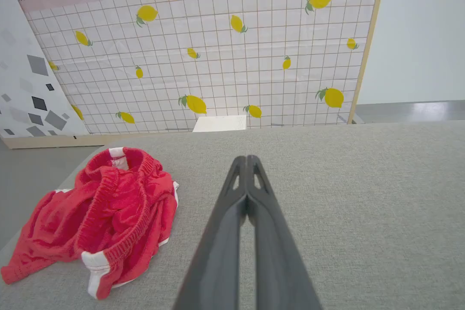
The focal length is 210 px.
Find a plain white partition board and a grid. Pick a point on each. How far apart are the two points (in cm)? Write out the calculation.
Plain white partition board: pixel (441, 58), depth ≈ 93.2 cm
Grid: pixel (236, 78), depth ≈ 86.0 cm
Offset in the image plane ≈ 95.2 cm
Depth offset = 93.2 − 86.0 = 7.2 cm
Distance = √(offset in the image plane² + depth offset²) = √(95.2² + 7.2²) = 95.5 cm
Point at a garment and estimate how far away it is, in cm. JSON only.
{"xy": [100, 222], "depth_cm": 22.0}
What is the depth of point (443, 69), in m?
0.960
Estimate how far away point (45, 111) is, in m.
0.989
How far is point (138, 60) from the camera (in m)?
0.836
